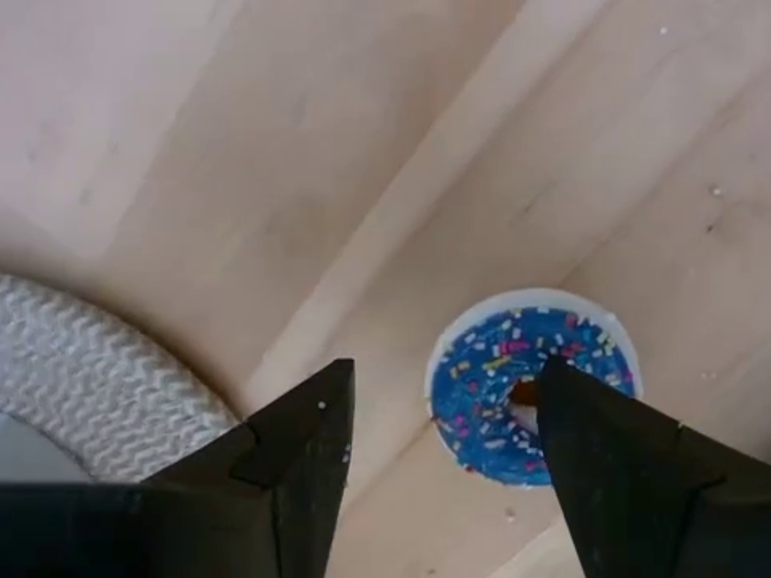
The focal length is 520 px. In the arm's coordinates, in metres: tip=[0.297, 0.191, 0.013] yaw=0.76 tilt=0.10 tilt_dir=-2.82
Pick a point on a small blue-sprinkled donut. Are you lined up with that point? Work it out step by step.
Small blue-sprinkled donut: pixel (529, 407)
Where the gripper would land: (449, 373)
Gap right in the picture ≈ 0.018 m
Gap up in the picture ≈ -0.007 m
Picture right, in the arm's axes = (cos(yaw), sin(yaw)) = (cos(0.76), sin(0.76)) = (0.725, 0.689)
Picture up, in the arm's axes = (-sin(yaw), cos(yaw)) = (-0.689, 0.725)
Move = gap right * picture right + gap up * picture up = 0.018 * (0.725, 0.689) + (-0.007) * (-0.689, 0.725) = (0.018, 0.007) m
New position = tip + move = (0.297, 0.191) + (0.018, 0.007) = (0.315, 0.198) m
Length of the move = sqrt(0.018^2 + 0.007^2) = 0.019 m
Lined up (within 0.02 m)? 0.019 < 0.02, so yes
